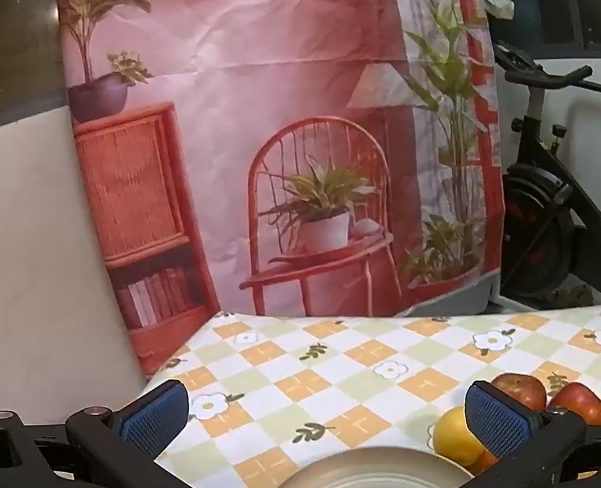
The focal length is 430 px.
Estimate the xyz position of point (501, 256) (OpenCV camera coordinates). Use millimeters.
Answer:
(761, 36, 1523)

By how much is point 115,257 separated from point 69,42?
460 millimetres

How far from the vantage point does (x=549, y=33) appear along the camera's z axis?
150.2cm

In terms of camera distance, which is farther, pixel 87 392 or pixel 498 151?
pixel 498 151

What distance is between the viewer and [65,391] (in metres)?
1.092

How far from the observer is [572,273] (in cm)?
133.9

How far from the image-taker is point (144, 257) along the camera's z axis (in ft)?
2.854

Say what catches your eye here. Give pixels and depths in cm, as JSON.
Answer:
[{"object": "round cream plate", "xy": [374, 479], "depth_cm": 34.9}]

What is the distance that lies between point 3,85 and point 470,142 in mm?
1447

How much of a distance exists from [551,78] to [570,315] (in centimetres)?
80.0

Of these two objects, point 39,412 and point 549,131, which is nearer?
point 39,412

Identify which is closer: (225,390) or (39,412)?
(225,390)

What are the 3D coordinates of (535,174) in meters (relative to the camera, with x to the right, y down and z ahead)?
(0.807, -0.259, 1.332)

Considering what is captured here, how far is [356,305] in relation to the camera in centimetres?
117.6

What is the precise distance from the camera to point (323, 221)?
107.6 cm

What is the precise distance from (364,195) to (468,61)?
58.9cm

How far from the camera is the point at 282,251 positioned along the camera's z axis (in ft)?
3.405

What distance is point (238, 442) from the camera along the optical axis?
0.437 m
